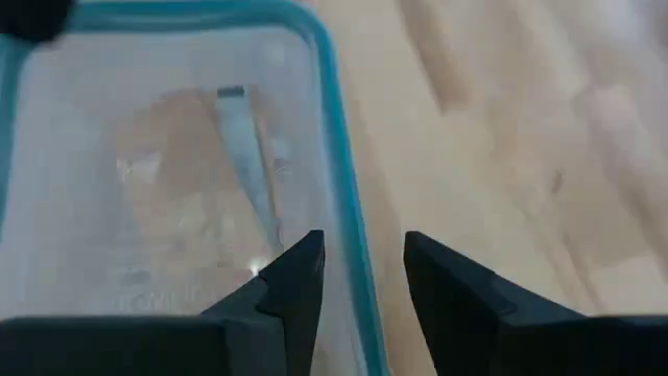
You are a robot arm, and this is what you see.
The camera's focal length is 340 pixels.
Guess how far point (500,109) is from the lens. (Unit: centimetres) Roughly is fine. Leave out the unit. 20
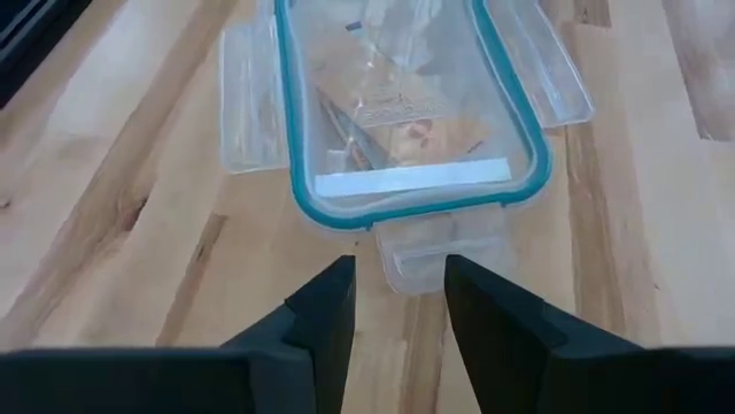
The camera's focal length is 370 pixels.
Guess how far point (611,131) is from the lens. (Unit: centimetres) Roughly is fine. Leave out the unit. 26
